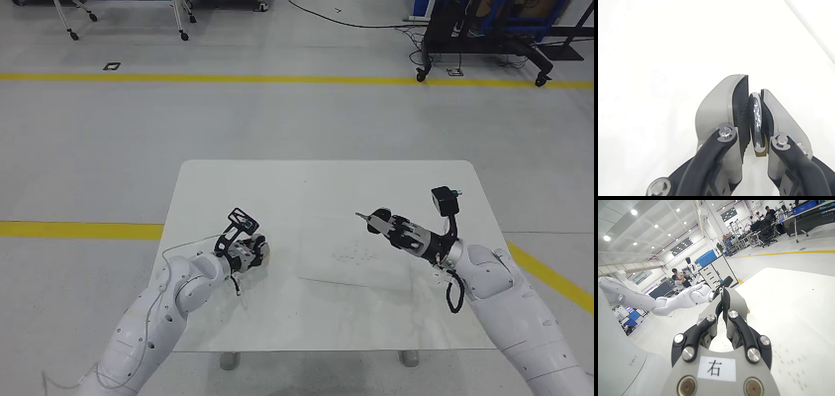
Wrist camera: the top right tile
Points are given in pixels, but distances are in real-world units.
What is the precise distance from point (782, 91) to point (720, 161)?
4.17 inches

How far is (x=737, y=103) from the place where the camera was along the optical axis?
4.15 inches

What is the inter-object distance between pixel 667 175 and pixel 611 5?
0.584 ft

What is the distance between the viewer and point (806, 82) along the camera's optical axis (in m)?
0.166

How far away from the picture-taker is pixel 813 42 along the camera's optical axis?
0.173 meters

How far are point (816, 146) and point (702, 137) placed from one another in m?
0.109

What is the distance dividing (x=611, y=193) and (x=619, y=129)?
52mm

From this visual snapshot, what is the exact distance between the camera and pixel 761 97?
117 mm

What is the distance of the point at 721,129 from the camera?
93mm

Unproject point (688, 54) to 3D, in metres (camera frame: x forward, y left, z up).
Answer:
(0.187, 0.026, 0.041)

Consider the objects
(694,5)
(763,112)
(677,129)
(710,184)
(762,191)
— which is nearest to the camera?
(710,184)

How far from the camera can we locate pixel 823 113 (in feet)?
0.517

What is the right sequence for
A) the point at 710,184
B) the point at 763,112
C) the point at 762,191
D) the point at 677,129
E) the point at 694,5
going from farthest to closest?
the point at 694,5, the point at 677,129, the point at 762,191, the point at 763,112, the point at 710,184

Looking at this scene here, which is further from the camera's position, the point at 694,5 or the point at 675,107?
the point at 694,5

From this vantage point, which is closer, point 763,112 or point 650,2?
point 763,112

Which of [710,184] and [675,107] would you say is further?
[675,107]

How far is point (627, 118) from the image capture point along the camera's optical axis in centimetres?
18.1

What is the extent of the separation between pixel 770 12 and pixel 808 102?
0.101m

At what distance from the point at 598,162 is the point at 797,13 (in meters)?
0.231

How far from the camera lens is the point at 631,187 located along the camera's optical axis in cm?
16.8

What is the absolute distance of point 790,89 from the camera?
16.7 cm

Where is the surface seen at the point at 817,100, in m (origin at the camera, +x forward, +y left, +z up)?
(0.161, -0.093, -0.002)

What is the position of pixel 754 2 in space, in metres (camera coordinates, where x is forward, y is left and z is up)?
(0.191, -0.038, 0.101)
